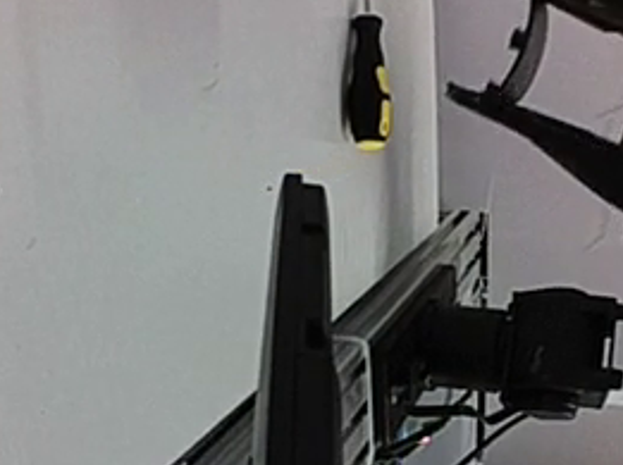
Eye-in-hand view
the surface at (418, 342) → the surface at (242, 325) length	225mm
the surface at (418, 342)/the surface at (593, 15) farther from lens	The surface at (418, 342)
the surface at (402, 275) or the surface at (227, 29) in front	The surface at (227, 29)
the surface at (139, 373) z distance from camera	301mm
the surface at (39, 301) depth estimate	247mm
